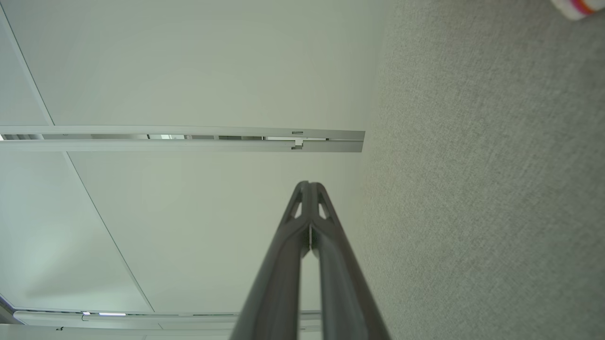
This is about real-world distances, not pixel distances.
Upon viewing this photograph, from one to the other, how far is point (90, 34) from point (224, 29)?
26.0 centimetres

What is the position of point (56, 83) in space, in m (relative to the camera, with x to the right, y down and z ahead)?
(-0.515, -0.177, 0.467)

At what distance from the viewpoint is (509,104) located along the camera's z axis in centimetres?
13.6

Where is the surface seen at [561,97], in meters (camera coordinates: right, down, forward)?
(0.128, -0.035, 0.109)

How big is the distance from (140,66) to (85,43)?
0.365ft

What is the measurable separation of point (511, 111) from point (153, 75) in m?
0.563

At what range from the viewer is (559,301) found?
10.9 cm

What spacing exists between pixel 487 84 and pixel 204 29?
1.530ft

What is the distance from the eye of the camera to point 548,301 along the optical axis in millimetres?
113

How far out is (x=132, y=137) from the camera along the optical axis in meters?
0.533

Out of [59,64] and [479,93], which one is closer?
[479,93]

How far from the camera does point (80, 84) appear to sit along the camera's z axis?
470mm

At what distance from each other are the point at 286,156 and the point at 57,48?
1.701 ft

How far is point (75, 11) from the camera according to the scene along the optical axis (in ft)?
1.350

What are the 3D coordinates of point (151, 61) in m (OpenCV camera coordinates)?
(-0.297, -0.210, 0.456)

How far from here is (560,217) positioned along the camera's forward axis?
11.0cm

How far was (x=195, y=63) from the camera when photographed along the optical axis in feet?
1.519

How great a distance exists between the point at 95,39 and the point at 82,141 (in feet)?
0.774

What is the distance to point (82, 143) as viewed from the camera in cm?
52.7
